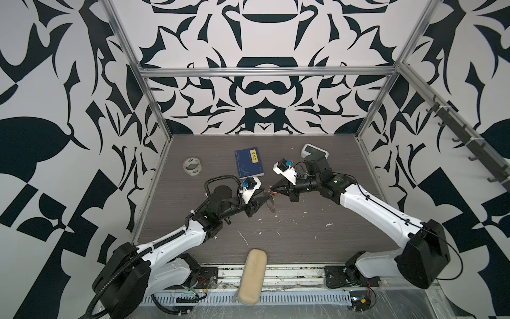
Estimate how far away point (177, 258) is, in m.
0.648
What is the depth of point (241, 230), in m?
0.870
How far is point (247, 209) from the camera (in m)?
0.696
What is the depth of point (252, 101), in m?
1.095
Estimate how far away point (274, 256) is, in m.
0.808
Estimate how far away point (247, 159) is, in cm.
110.6
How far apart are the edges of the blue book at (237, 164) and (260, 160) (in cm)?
12.6
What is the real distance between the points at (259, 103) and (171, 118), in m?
0.521
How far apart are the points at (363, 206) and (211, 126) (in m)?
0.943
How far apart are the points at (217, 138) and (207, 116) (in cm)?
14.7
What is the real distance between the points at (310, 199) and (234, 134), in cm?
60.2
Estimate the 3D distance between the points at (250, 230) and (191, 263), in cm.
28.7
